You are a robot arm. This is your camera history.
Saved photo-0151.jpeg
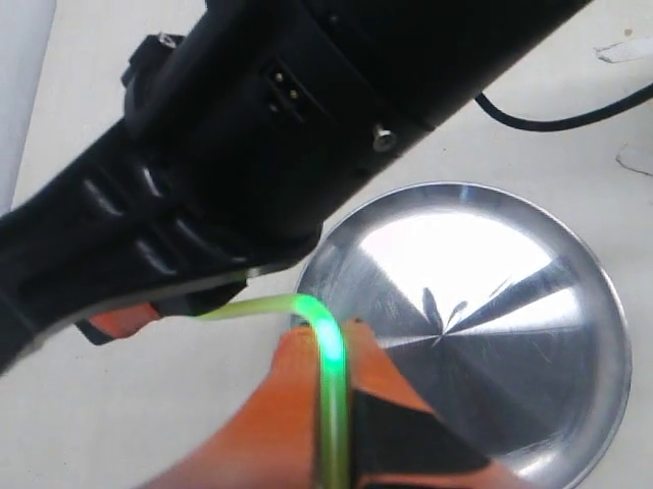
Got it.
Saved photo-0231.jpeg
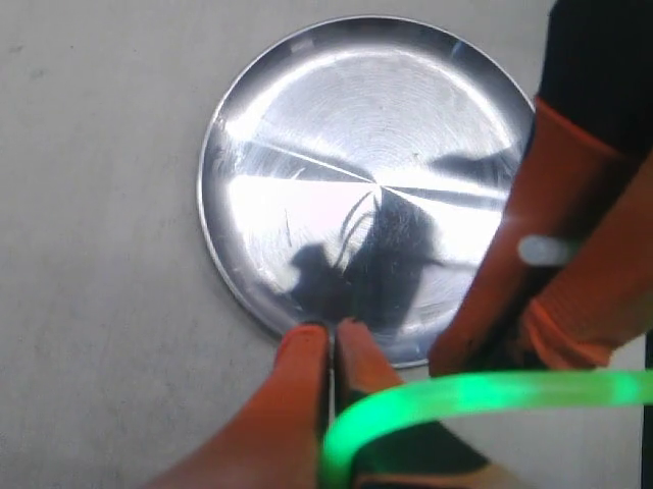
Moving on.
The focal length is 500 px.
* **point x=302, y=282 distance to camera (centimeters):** 35.9
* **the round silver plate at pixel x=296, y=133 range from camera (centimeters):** 38.0
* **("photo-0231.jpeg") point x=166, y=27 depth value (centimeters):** 38.9
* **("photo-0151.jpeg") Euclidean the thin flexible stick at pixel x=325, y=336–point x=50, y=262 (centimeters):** 8.3
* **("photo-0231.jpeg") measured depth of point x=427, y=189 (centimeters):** 37.9
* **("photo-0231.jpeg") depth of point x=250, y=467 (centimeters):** 6.2
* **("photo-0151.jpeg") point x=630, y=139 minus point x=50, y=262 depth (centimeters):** 27.7
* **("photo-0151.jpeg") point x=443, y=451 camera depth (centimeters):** 6.7
